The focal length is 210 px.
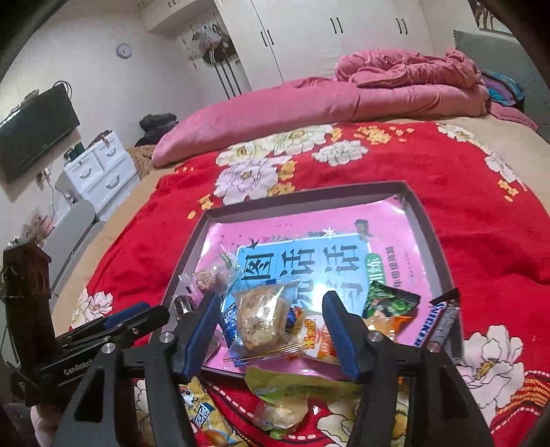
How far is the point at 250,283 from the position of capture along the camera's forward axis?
0.241m

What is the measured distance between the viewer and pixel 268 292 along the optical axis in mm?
164

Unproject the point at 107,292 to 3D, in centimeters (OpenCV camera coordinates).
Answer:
(-32.7, 10.1, 31.4)

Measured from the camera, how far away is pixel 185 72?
218.3 centimetres

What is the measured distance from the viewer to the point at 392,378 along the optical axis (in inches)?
1.93

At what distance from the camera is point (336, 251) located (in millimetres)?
231

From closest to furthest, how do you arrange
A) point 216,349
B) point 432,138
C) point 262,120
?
point 216,349
point 432,138
point 262,120

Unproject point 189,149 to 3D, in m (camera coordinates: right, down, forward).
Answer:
(-0.284, -0.313, 0.633)

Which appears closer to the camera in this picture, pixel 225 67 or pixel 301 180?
pixel 301 180

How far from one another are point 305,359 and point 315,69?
2.628 meters

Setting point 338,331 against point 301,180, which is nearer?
point 338,331

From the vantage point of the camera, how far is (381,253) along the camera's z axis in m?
0.209

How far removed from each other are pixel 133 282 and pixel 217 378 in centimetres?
24.6

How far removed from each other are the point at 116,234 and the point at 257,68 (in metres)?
2.432

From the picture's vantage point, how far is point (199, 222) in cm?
30.6

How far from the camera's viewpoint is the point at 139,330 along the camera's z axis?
0.444ft

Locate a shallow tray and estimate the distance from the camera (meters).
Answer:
(415, 220), 0.209 meters

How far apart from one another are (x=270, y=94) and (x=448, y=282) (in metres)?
0.705

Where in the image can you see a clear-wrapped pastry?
(261,318)
